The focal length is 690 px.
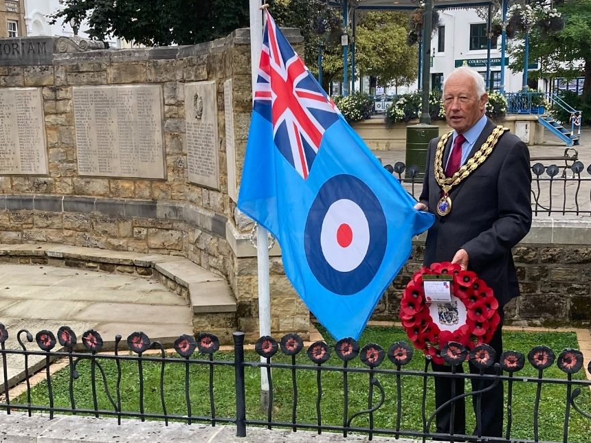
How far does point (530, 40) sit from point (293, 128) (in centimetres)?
2957

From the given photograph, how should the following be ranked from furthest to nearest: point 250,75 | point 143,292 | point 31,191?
point 31,191 > point 143,292 > point 250,75

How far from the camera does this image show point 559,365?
110 inches

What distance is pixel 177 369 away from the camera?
5.53 meters

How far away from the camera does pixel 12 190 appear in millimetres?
9165

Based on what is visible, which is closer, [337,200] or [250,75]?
[337,200]

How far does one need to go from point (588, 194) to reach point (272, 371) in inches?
278

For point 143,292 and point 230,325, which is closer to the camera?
point 230,325

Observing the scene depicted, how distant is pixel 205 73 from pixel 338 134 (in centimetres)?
378

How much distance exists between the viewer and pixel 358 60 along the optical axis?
116ft

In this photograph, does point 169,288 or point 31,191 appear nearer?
point 169,288

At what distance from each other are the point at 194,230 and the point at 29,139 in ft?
9.25

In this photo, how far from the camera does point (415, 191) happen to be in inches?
407

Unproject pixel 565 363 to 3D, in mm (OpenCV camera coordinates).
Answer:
(1049, 554, 2767)

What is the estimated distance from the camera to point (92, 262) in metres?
8.58

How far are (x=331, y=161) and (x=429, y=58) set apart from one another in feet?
28.8

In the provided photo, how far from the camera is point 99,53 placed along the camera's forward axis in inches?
325

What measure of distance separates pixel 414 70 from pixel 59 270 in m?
35.2

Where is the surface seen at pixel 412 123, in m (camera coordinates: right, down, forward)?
(3.51, -2.93, 21.02)

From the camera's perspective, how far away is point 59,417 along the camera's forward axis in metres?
3.23

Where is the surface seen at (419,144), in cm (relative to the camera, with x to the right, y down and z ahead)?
(221, -137, 1251)

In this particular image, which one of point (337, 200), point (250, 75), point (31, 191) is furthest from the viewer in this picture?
point (31, 191)

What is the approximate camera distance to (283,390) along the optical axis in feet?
16.9
